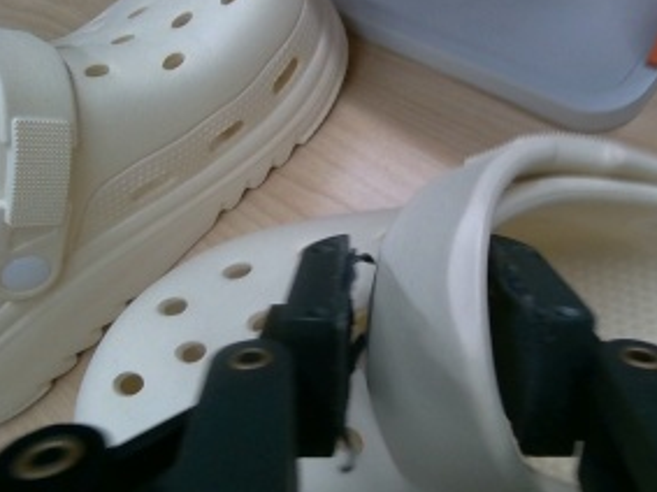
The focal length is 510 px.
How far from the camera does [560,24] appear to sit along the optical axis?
0.21m

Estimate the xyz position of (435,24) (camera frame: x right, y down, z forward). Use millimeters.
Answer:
(51, -105, 236)

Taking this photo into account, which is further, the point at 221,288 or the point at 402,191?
the point at 402,191

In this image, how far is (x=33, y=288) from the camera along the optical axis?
0.20m

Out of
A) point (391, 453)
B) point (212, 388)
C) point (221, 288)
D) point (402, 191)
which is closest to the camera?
point (212, 388)

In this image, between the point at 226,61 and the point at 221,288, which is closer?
the point at 221,288

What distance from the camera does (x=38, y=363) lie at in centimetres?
22.0

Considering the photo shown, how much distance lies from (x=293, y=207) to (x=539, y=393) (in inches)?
6.75

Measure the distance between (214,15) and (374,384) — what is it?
0.17 meters

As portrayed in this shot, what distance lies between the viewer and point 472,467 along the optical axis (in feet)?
0.25

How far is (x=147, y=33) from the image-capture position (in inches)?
8.03

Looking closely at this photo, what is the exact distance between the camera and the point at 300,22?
21.3 cm

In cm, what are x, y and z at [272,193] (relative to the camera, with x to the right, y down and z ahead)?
(-2.5, -2.4, 23.9)

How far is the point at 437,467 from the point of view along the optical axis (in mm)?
81

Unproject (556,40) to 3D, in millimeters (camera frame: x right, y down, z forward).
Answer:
(97, -88, 206)

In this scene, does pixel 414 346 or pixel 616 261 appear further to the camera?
pixel 616 261

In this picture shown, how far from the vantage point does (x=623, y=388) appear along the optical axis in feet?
0.20

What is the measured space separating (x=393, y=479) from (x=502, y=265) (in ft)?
0.14

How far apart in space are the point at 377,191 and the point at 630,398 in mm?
168

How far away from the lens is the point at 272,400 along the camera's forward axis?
0.203 feet

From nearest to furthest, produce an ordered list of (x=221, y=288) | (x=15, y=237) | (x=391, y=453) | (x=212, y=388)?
(x=212, y=388), (x=391, y=453), (x=221, y=288), (x=15, y=237)

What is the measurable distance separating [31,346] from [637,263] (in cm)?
22.7

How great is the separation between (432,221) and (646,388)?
43mm
